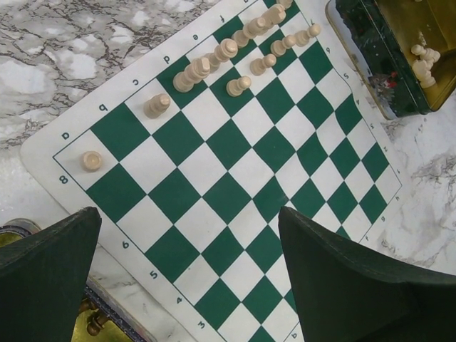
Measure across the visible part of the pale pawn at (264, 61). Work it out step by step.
Actual size ≈ 2.8 cm
Opposite edges: (251, 72), (273, 55)
Size in the image = √((273 - 251)² + (72 - 55)²) = 28 px
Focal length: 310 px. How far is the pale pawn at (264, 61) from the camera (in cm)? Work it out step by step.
Depth = focal length · actual size / size in the image = 310 · 2.8 / 28 = 31.0 cm
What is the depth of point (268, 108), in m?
0.32
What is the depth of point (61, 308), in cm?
10.7
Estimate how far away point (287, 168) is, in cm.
33.1
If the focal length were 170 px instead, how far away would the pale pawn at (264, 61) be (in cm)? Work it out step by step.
Depth = focal length · actual size / size in the image = 170 · 2.8 / 28 = 17.0 cm
